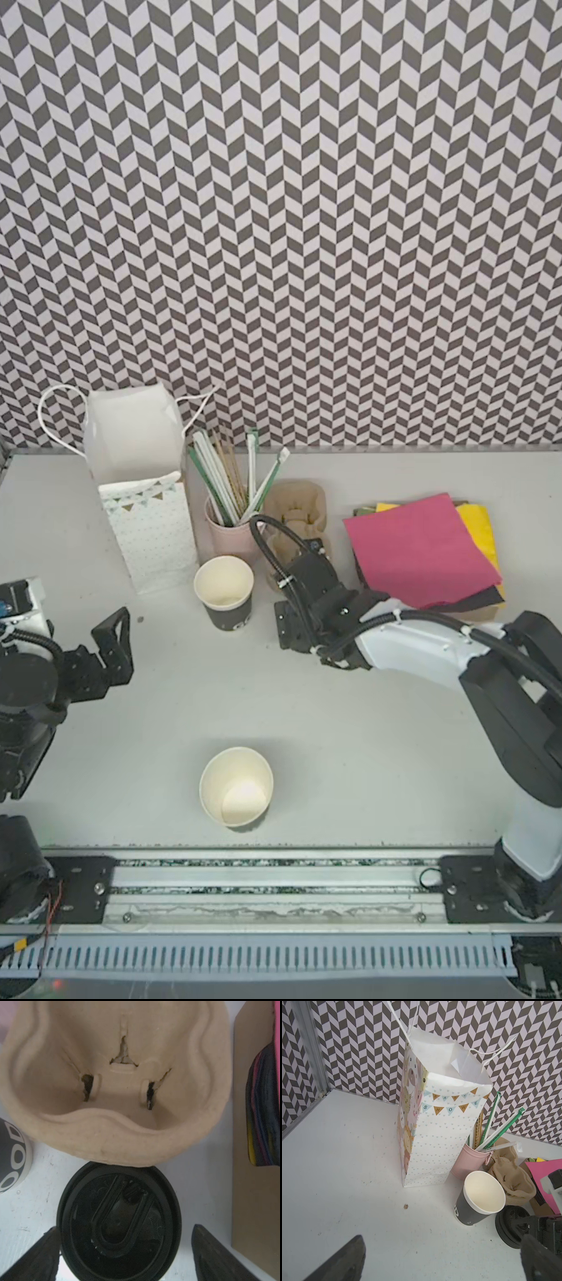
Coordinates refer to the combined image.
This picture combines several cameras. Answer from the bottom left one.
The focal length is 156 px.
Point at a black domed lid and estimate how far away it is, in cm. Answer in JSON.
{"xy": [120, 1219], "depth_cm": 11.0}
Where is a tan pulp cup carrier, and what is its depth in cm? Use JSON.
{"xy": [112, 1073], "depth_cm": 11.8}
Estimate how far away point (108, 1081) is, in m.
0.12
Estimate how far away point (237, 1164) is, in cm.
13.4
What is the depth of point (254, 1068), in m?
0.12
